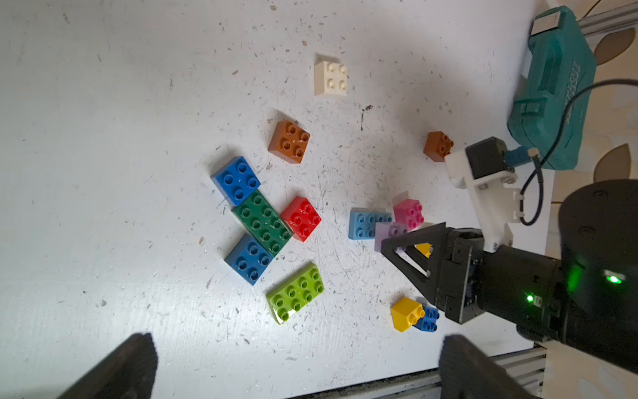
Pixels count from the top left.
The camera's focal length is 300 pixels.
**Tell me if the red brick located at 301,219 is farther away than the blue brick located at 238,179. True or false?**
True.

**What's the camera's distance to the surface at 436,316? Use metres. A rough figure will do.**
0.45

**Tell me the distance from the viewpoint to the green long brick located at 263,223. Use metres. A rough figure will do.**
0.29

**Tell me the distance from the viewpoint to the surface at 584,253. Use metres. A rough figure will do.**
0.18

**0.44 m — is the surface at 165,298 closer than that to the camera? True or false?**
True.

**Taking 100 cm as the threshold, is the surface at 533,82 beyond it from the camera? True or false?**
False.

